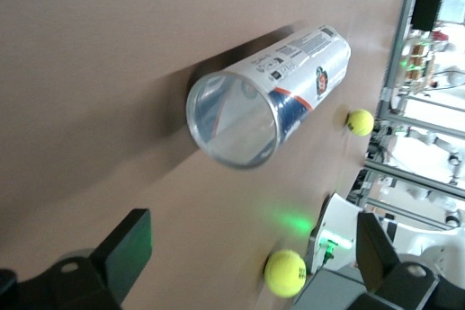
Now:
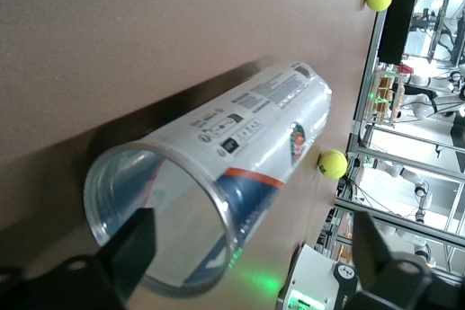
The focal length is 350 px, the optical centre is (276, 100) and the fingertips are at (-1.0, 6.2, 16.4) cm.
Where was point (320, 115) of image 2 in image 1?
[341, 67]
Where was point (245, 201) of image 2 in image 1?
[286, 110]
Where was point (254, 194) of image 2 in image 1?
[292, 107]
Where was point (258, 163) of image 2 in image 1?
[294, 89]
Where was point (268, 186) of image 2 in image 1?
[300, 104]
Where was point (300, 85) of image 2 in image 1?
[325, 42]
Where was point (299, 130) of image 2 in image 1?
[322, 73]
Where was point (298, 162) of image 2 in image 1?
[322, 95]
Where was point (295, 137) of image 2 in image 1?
[320, 76]
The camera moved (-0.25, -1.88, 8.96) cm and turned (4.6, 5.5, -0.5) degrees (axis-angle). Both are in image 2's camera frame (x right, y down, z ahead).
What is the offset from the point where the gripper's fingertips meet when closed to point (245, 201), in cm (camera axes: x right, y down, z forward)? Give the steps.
Match in image 1: (286, 110)
Lens distortion: small
Without the rotation = (286, 110) rotated by (-4.6, -5.5, 0.5) degrees = (252, 138)
Disparity in y = 138 − 201 = -63 px
Pixels from centre = 138 − 100 = 38 px
Depth = (focal length × move down − pixels from centre × move ahead) / disparity = (350 × (-1.88) − 38 × 8.96) / (-63) = (-658 − 340.48) / (-63) = -998.48 / (-63) = 15.8 cm
Right of the camera = (x − centre x) × depth / focal length = (245 − 276) × 15.8 / 350 = -1.4 cm
Down from the camera = (y − centre y) × depth / focal length = (201 − 100) × 15.8 / 350 = 4.6 cm
From the fingertips = (right, down, depth) − fingertips = (-1.4, 4.6, 15.8) − (-1.0, 6.2, 16.4) = (-0.4, -1.6, -0.6) cm
If I closed now, would that point be between the fingertips? maybe
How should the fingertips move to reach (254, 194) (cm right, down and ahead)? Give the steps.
Match in image 1: (292, 107)
Lens distortion: small
Without the rotation = (292, 107) rotated by (-4.6, -5.5, 0.5) degrees = (258, 135)
Disparity in y = 135 − 194 = -59 px
Pixels from centre = 135 − 100 = 35 px
Depth = (focal length × move down − pixels from centre × move ahead) / disparity = (350 × (-1.88) − 35 × 8.96) / (-59) = (-658 − 313.6) / (-59) = -971.6 / (-59) = 16.5 cm
Right of the camera = (x − centre x) × depth / focal length = (254 − 276) × 16.5 / 350 = -1.0 cm
Down from the camera = (y − centre y) × depth / focal length = (194 − 100) × 16.5 / 350 = 4.4 cm
From the fingertips = (right, down, depth) − fingertips = (-1.0, 4.4, 16.5) − (-1.0, 6.2, 16.4) = (0.0, -1.8, 0.1) cm
If I closed now, would that point be between the fingertips? maybe
